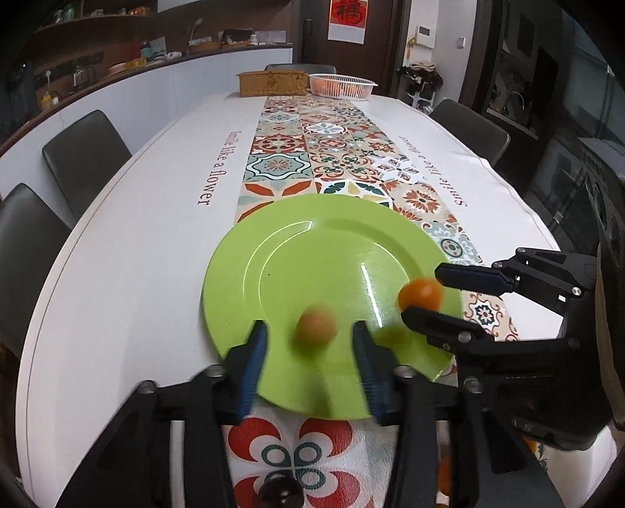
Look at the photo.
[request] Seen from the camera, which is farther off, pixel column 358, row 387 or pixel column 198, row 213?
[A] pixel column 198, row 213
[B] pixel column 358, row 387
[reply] [A]
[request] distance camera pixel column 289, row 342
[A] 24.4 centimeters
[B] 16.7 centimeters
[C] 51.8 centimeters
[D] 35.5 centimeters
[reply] [B]
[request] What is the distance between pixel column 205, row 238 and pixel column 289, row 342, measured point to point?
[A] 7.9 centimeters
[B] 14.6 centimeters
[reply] [B]
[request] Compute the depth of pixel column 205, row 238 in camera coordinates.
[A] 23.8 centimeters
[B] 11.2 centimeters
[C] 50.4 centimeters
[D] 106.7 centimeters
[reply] [A]
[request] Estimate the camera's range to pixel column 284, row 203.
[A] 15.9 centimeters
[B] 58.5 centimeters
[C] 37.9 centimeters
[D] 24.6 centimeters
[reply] [D]
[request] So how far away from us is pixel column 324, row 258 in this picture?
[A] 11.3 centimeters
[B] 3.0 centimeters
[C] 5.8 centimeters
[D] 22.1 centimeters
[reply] [D]
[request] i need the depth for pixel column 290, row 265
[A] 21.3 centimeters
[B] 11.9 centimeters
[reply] [A]
